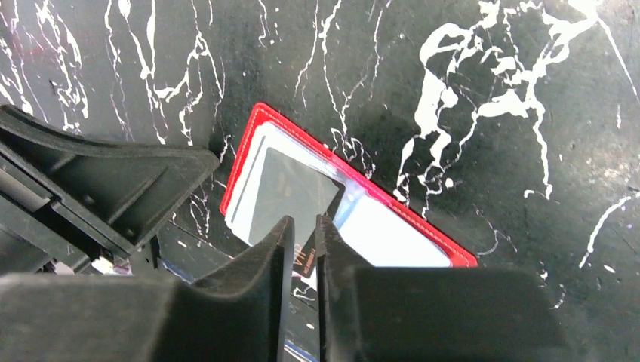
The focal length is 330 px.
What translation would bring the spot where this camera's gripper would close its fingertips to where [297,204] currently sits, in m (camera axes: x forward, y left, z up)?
(0.057, 0.007, 0.005)

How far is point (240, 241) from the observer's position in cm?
27.4

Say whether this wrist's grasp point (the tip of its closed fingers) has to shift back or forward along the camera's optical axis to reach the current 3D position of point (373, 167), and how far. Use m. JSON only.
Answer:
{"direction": "forward", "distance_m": 0.036}

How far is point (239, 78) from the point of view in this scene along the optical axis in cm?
20.5

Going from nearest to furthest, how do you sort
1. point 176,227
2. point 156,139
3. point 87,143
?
1. point 87,143
2. point 156,139
3. point 176,227

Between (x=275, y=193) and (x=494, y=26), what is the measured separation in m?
0.145

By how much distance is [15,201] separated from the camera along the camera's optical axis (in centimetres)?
15.9

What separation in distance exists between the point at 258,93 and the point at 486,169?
0.446ft

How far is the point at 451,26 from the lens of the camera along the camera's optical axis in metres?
0.140

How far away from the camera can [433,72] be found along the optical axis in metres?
0.150

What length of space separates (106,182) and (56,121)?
0.737 feet

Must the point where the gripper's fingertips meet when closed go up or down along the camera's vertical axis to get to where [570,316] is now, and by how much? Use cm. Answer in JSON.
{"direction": "down", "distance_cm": 5.0}

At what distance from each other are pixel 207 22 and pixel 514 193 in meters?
0.197

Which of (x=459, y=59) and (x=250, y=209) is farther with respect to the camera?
(x=250, y=209)

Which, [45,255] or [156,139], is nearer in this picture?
[45,255]

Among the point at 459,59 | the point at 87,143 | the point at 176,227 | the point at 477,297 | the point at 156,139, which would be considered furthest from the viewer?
the point at 176,227

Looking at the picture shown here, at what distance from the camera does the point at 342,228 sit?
0.201 metres

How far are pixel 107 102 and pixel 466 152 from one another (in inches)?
11.51

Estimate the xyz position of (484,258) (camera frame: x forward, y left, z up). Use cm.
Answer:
(17.6, -8.9, -4.0)

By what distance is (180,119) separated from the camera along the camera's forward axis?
24.7 cm

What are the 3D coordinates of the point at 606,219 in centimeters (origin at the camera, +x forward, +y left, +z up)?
(14.1, -12.5, -1.5)

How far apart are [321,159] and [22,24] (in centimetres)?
32.2

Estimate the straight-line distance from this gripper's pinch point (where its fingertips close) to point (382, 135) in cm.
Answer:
6.5

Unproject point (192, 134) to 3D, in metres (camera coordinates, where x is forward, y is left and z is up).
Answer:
(0.247, 0.097, 0.038)

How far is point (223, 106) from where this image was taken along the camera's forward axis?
8.70 inches

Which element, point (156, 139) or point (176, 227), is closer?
point (156, 139)

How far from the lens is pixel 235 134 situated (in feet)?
0.741
